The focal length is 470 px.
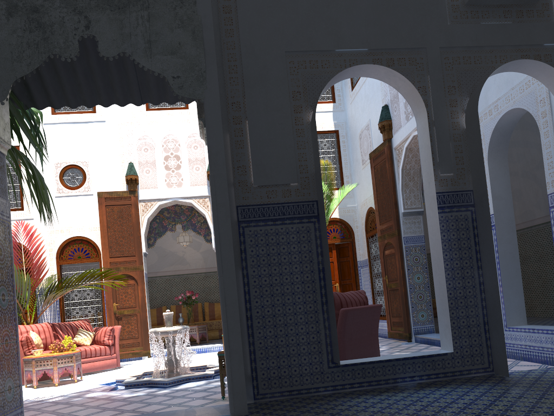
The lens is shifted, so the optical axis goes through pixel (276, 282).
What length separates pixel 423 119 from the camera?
108 inches

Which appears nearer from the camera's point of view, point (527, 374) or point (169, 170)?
point (527, 374)

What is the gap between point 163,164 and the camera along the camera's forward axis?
725 centimetres

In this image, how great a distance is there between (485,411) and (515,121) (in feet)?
8.98

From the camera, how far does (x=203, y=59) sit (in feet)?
7.94

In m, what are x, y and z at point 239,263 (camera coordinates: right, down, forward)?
(-0.21, -0.11, 2.68)

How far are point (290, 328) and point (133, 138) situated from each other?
564cm

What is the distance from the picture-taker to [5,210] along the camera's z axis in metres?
2.48

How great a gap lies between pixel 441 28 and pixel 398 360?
2028 millimetres

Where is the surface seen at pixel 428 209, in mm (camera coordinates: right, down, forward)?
(891, -429, 2783)

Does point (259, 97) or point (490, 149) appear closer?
point (259, 97)

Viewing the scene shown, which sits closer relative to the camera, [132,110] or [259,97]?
[259,97]

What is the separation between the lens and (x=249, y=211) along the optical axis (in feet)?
8.84

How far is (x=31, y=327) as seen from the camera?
5701mm

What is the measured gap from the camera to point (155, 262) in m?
9.41

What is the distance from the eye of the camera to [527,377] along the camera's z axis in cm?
262

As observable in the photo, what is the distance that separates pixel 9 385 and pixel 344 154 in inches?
249

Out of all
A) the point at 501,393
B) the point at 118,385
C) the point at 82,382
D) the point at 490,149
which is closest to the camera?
the point at 501,393

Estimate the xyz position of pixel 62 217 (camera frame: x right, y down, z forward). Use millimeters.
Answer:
(-3184, -971, 7033)

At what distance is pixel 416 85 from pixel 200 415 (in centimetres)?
228

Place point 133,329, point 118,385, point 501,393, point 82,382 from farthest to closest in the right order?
point 133,329, point 82,382, point 118,385, point 501,393

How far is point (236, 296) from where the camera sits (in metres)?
2.37

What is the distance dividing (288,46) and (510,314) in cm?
270
